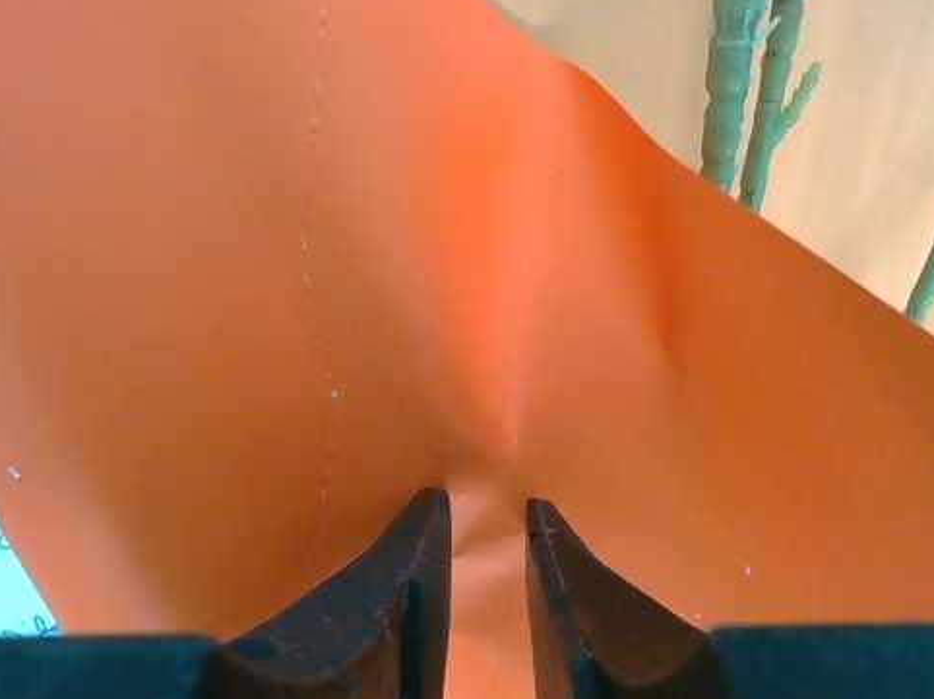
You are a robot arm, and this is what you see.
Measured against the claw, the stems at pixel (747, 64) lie right.
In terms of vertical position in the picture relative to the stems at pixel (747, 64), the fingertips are further down.
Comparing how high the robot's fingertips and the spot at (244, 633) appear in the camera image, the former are higher.
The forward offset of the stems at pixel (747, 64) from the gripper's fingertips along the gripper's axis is 7 cm.
